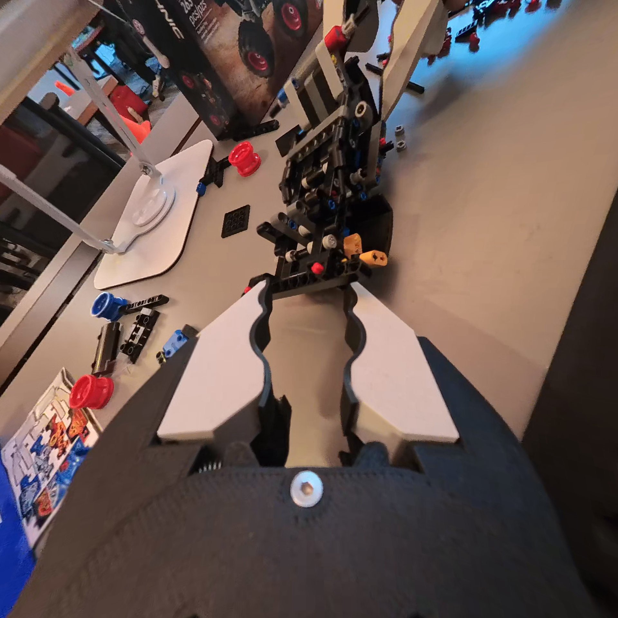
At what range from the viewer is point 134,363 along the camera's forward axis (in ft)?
0.830

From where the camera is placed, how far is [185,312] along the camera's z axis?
25.2 centimetres

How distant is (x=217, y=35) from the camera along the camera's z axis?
26.6 cm

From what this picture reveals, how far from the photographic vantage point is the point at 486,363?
0.435ft

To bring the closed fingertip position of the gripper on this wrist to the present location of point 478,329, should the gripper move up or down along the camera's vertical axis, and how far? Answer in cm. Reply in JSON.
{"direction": "down", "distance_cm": 2.6}

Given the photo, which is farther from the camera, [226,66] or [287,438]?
[226,66]

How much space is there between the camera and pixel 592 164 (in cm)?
14.7

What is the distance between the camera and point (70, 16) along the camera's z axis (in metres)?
0.238

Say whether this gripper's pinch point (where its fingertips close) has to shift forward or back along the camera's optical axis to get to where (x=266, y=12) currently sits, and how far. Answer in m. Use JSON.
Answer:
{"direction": "forward", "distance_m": 0.149}

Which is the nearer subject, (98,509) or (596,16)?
(98,509)

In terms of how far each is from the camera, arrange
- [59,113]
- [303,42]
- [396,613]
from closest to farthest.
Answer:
[396,613], [303,42], [59,113]

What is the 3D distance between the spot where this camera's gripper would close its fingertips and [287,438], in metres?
0.098

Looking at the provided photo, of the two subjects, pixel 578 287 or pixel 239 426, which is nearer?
pixel 239 426

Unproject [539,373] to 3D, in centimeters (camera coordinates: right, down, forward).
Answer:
(10.9, 3.0, 12.2)

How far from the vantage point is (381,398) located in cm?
7.1

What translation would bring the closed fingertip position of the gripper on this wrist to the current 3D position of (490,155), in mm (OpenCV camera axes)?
(124, -89, 25)

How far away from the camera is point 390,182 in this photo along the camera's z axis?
20.5 centimetres

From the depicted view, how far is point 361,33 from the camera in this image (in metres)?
0.205

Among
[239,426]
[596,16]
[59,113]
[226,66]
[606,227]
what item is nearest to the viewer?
[239,426]

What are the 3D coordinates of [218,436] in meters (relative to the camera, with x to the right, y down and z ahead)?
(-0.022, 0.031, 0.063)

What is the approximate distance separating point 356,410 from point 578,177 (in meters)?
0.191

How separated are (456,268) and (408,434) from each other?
0.128 meters

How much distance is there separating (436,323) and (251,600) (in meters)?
0.144

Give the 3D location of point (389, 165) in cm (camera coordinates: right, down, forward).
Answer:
(6.6, -11.8, 21.3)

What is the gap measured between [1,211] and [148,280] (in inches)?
47.38

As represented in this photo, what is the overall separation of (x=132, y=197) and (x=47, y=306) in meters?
0.213
